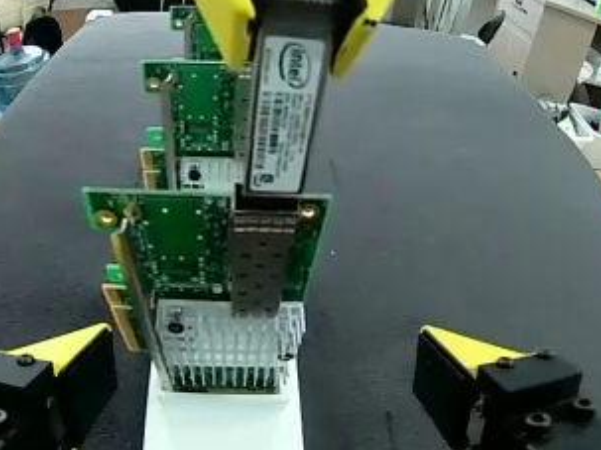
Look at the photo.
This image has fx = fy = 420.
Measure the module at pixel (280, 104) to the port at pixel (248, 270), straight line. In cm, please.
4.8

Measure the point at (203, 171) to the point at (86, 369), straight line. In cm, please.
11.5

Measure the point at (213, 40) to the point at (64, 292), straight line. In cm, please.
18.3

